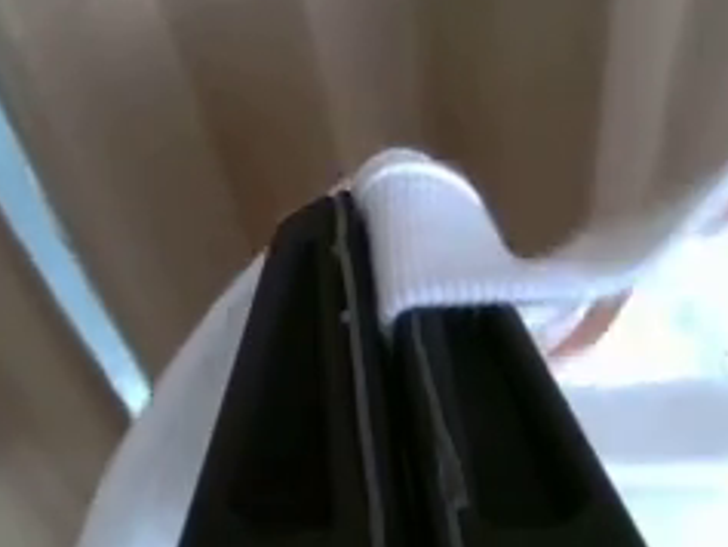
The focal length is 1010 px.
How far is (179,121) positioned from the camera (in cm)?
66.4

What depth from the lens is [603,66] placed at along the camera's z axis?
0.71m

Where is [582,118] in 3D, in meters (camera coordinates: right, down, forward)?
(0.159, -0.114, 0.745)

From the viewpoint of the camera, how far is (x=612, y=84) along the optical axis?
2.381 feet

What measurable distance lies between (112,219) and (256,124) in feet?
0.43

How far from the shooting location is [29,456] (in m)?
0.91

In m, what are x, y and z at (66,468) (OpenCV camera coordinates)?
(-0.288, 0.188, 0.935)

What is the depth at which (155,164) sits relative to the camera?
0.69 meters

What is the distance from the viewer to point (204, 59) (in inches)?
24.91

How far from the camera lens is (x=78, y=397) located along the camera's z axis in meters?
0.86

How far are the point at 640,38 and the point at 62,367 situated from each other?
1.707 feet

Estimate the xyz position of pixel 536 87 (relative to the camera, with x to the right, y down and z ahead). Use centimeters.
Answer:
(12.0, -13.1, 70.9)

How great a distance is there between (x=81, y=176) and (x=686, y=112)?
451mm

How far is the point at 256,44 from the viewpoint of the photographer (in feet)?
2.08

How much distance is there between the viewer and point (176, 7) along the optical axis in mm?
598
